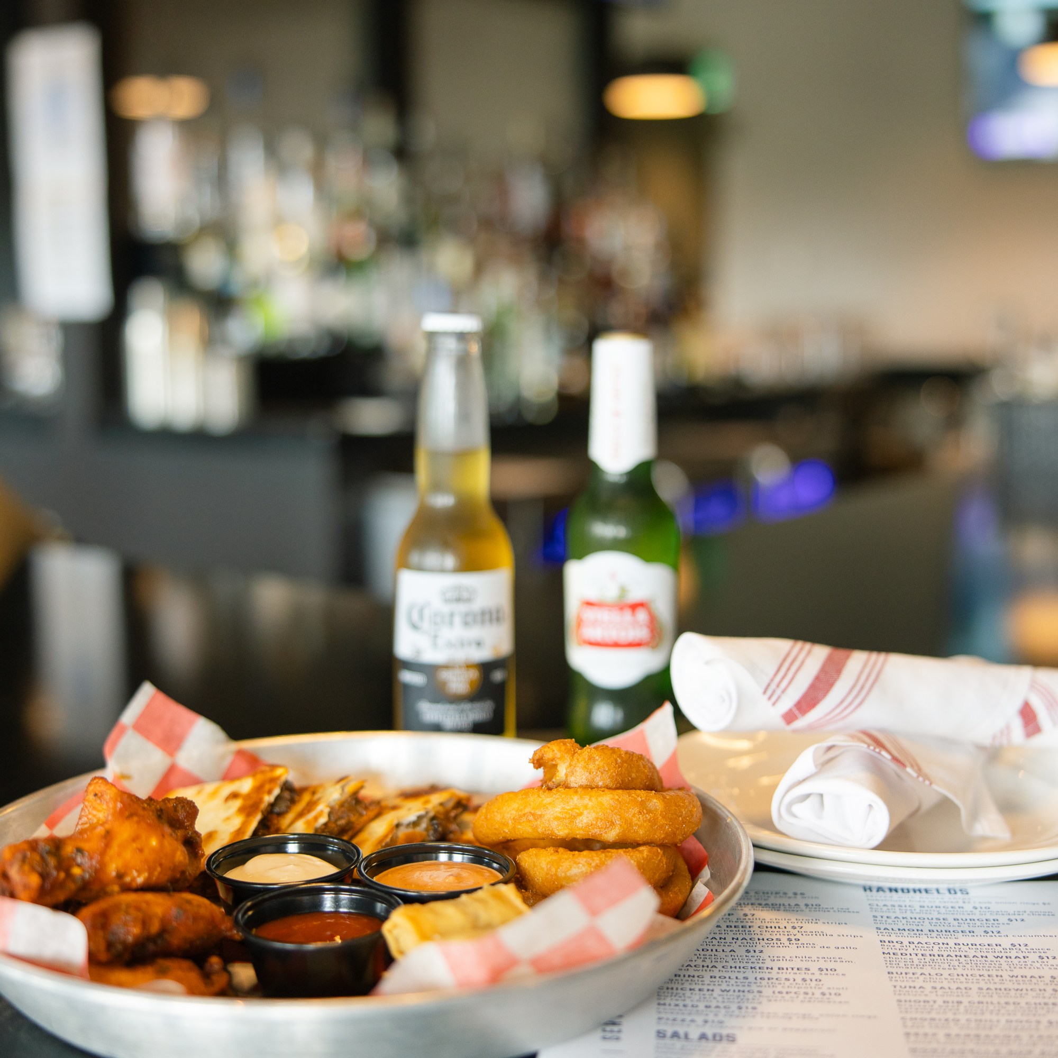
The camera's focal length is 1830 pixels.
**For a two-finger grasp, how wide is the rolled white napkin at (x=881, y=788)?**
I'd estimate 4.9 cm.

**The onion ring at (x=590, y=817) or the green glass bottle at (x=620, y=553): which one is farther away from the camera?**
It's the green glass bottle.

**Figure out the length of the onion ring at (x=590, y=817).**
Probably 9.4 cm.

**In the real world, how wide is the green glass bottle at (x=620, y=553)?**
5.8 cm, roughly.

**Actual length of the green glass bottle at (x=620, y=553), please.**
It's 21.0 cm long.

